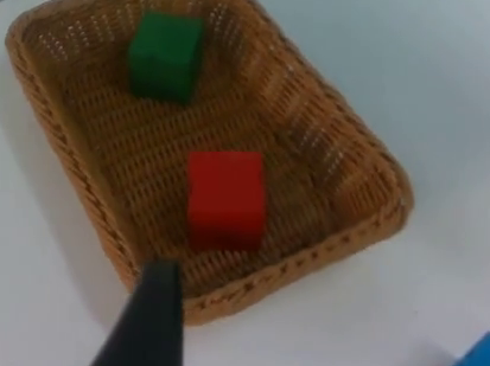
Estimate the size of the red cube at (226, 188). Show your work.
True size: about 6.5 cm
Edge pixels: (226, 152), (226, 249)
Apparent size = 249 - 152 = 97 px
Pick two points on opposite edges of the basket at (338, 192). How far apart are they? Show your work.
True size: about 19.4 cm
Edge pixels: (76, 190), (315, 70)
Apparent size = sqrt((315 - 76)^2 + (190 - 70)^2) = 267 px
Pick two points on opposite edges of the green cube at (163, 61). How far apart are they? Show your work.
True size: about 6.7 cm
Edge pixels: (158, 98), (171, 14)
Apparent size = sqrt((171 - 158)^2 + (98 - 14)^2) = 85 px
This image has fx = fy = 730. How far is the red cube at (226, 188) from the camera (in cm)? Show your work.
Depth = focal length * true size / apparent size = 730 * 6.5 / 97 = 48.9 cm
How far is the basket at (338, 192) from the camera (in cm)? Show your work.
Depth = focal length * true size / apparent size = 730 * 19.4 / 267 = 53.0 cm
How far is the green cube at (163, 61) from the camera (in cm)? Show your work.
Depth = focal length * true size / apparent size = 730 * 6.7 / 85 = 57.5 cm
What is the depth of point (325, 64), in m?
0.619
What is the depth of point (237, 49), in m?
0.588
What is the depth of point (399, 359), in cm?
46.3
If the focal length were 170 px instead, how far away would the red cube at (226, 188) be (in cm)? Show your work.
Depth = focal length * true size / apparent size = 170 * 6.5 / 97 = 11.4 cm
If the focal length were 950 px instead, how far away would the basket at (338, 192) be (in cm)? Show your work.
Depth = focal length * true size / apparent size = 950 * 19.4 / 267 = 69.0 cm
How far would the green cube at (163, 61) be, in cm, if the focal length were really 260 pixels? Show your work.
Depth = focal length * true size / apparent size = 260 * 6.7 / 85 = 20.5 cm
